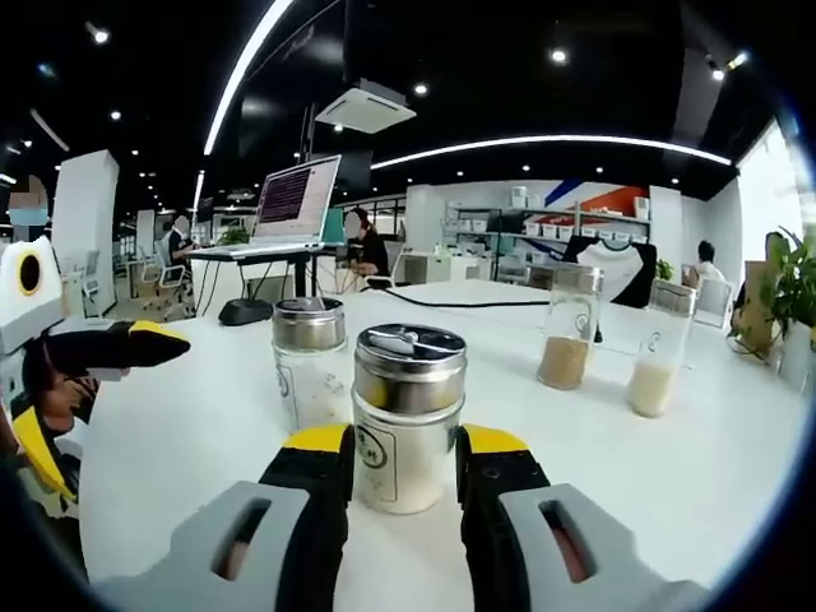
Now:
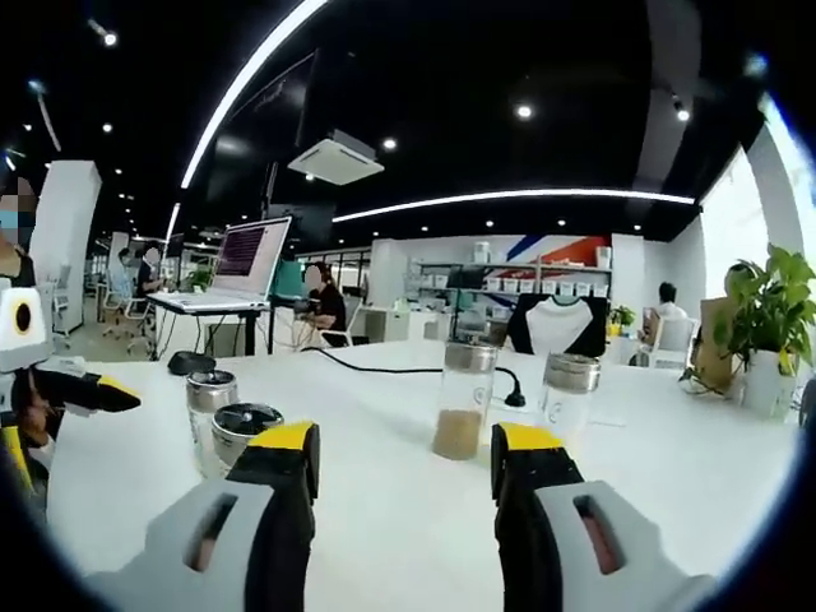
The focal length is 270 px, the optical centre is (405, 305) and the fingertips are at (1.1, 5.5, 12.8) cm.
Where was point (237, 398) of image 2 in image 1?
[344, 331]
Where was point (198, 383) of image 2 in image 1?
[292, 311]
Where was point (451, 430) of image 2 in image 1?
[558, 358]
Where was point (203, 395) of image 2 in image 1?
[301, 327]
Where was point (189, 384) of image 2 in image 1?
[278, 315]
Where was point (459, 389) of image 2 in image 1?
[559, 316]
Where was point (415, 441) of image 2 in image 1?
[514, 371]
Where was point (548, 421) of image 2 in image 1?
[646, 350]
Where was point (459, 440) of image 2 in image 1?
[565, 369]
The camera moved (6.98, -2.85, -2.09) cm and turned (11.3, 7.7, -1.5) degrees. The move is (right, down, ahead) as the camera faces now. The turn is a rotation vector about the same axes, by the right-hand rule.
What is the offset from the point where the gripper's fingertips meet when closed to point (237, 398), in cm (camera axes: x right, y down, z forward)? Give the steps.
Match in image 1: (344, 331)
Lens distortion: too large to triangulate
Depth ≈ 17.2 cm
Right of the camera ≈ -13.1 cm
Down from the camera ≈ 7.2 cm
From the fingertips = (right, down, depth) - fingertips = (-13.1, 7.2, 17.2) - (1.1, 5.5, 12.8) = (-14.2, 1.7, 4.4) cm
Is that point where the fingertips would close? no
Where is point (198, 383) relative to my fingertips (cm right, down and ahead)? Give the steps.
Match in image 1: (292, 311)
Lens distortion: too large to triangulate
Depth ≈ 14.6 cm
Right of the camera ≈ -14.9 cm
Down from the camera ≈ 5.6 cm
From the fingertips = (right, down, depth) - fingertips = (-14.9, 5.6, 14.6) - (1.1, 5.5, 12.8) = (-16.0, 0.1, 1.8) cm
Is that point where the fingertips would close? no
